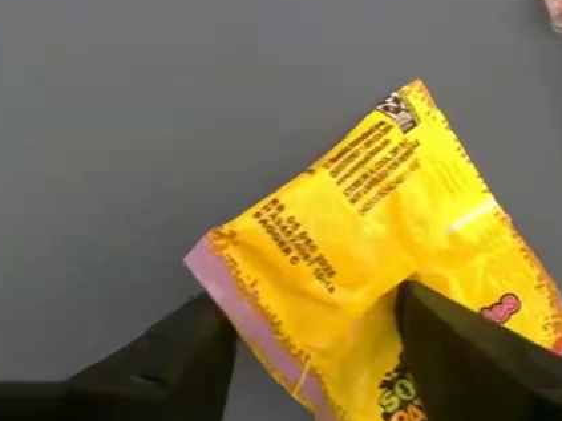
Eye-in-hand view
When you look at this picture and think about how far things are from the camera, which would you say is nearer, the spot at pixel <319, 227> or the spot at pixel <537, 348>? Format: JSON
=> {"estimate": "spot at pixel <537, 348>"}
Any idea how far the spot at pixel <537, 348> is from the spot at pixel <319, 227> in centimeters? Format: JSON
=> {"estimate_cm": 4.9}
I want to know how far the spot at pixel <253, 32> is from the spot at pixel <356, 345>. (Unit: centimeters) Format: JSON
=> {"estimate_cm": 8.1}
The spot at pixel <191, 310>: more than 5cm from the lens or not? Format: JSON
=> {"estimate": true}
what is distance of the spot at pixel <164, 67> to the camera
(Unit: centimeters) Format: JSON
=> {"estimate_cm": 10.6}
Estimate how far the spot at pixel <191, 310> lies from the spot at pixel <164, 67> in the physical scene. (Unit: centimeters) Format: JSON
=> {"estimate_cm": 6.0}
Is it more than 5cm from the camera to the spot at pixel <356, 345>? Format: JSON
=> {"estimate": true}
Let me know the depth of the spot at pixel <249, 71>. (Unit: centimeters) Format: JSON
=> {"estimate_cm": 10.7}
